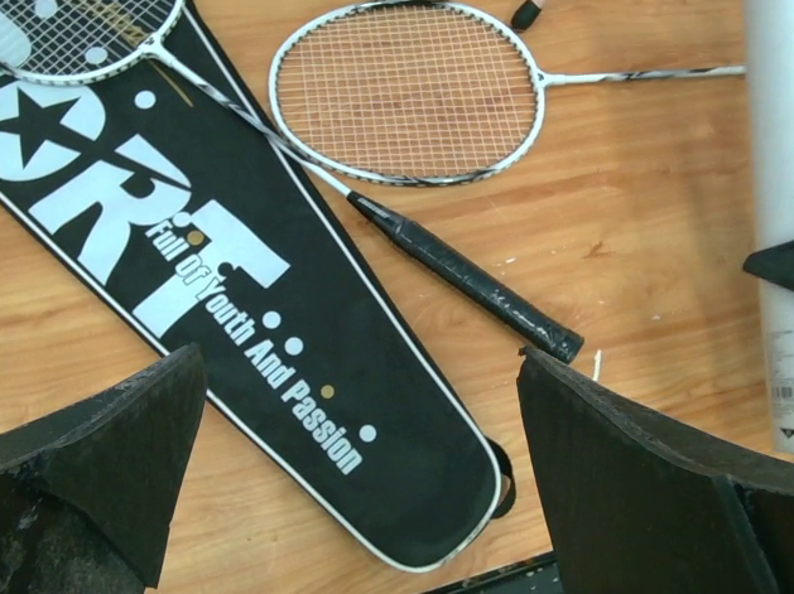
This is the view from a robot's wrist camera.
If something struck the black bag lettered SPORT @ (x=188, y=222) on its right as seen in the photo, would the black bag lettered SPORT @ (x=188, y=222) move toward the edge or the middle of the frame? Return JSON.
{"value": "the edge"}
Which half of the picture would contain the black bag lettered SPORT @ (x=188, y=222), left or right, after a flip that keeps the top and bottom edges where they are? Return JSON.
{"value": "right"}
